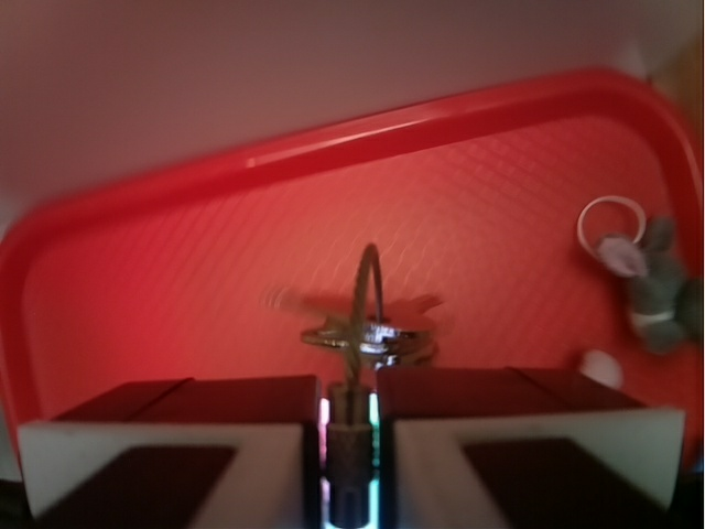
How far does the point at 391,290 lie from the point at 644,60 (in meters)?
0.20

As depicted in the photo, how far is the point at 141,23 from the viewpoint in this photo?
21.4 cm

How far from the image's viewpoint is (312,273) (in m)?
0.21

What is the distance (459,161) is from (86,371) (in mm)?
258

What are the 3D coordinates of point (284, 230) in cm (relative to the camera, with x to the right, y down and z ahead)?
(-2.9, -2.2, 20.9)

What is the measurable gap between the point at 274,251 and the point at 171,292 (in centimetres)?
6.8

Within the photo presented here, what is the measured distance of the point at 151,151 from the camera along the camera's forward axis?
20.9 cm

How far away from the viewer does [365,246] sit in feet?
0.67

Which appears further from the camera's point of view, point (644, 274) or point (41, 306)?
point (41, 306)

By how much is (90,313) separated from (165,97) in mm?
140

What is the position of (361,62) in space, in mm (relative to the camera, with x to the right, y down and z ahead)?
(15, -116, 200)

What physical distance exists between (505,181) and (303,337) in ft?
0.47

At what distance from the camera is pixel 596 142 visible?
195mm

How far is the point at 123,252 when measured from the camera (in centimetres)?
21.8

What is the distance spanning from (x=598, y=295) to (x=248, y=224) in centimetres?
20.1

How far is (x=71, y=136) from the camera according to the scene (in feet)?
0.70

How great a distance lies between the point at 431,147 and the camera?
0.20 meters

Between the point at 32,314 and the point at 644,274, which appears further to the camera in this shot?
the point at 32,314

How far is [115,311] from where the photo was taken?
0.22 metres

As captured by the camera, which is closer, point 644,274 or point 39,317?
point 644,274

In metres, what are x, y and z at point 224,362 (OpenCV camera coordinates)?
(-0.064, 0.054, 0.210)
